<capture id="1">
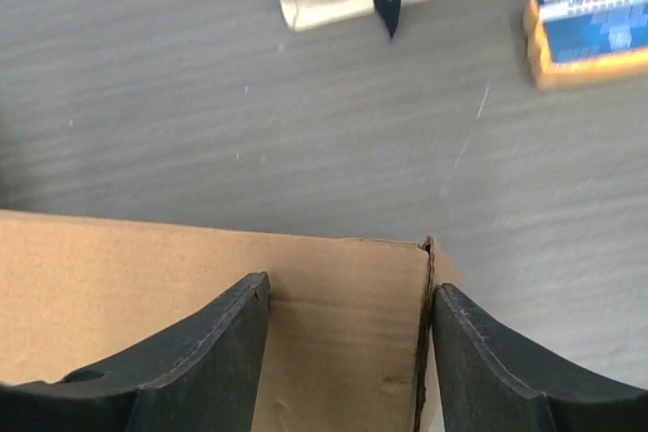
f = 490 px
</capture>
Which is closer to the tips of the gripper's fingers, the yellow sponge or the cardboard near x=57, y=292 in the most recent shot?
the cardboard
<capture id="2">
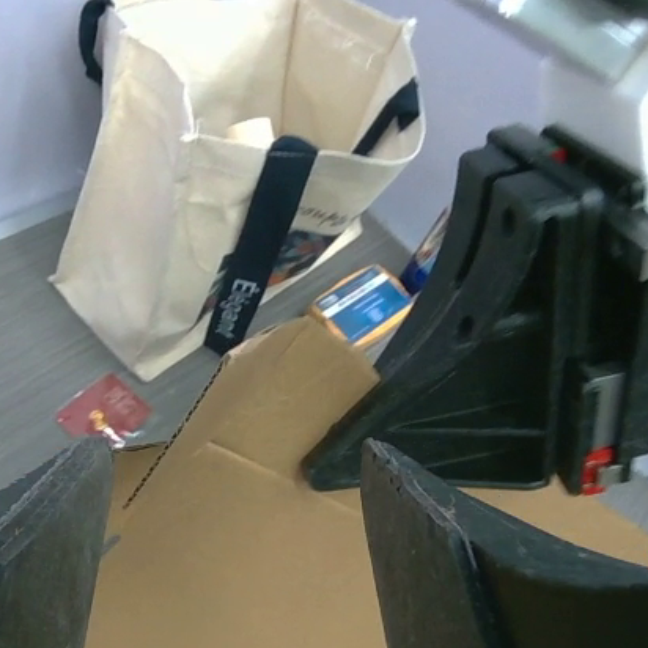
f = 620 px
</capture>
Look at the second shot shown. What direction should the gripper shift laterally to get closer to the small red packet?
left
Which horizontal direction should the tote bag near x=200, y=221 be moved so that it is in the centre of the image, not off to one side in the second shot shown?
right
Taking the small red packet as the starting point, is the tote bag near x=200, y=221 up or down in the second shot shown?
up
